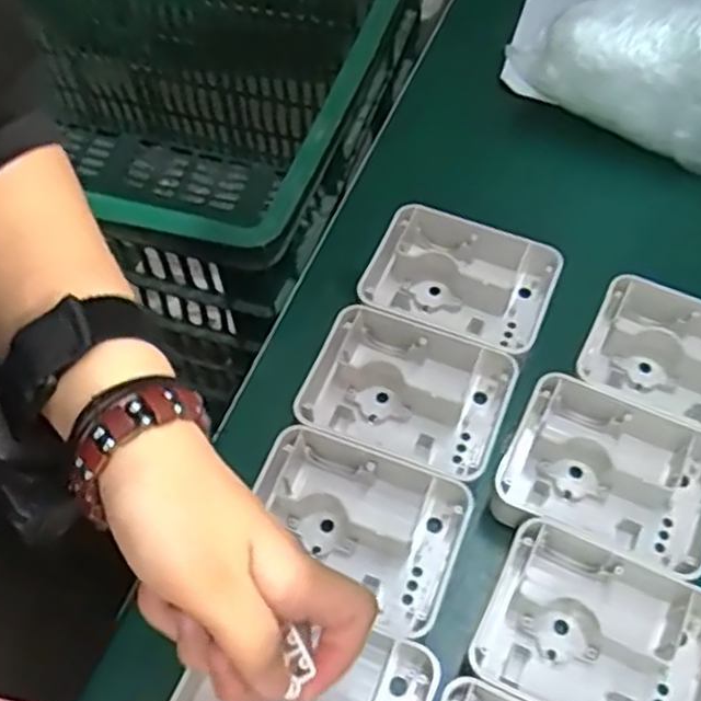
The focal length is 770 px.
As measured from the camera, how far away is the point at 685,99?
0.55 metres

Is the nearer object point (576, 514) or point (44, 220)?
point (44, 220)

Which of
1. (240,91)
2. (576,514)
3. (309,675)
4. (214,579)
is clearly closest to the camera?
(214,579)

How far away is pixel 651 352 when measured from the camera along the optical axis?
0.51 metres

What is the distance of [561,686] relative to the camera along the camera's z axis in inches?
16.86

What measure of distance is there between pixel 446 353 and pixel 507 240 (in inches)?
3.68

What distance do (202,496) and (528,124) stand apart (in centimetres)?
60.1

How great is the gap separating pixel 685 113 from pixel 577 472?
0.908 feet

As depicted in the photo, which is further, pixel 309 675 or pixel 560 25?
pixel 560 25

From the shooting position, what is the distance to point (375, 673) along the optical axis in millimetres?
435

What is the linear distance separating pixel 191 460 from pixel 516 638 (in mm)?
269

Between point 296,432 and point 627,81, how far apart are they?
0.35 metres

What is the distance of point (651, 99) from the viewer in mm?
569

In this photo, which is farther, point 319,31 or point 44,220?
point 319,31

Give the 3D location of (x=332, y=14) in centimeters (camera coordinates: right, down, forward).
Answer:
(-1.9, -37.3, 86.3)

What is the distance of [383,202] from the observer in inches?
37.61

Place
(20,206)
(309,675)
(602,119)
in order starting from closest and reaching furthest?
(309,675)
(20,206)
(602,119)

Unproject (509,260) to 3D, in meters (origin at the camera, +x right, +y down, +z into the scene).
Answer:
(0.118, -0.066, 0.563)

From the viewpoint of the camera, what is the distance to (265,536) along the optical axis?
10.01 inches

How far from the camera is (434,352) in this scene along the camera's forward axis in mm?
543

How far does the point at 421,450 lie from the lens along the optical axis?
19.96 inches

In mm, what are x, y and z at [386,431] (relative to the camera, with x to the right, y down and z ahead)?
(24, 55, 518)

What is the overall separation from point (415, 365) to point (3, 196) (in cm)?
31.2
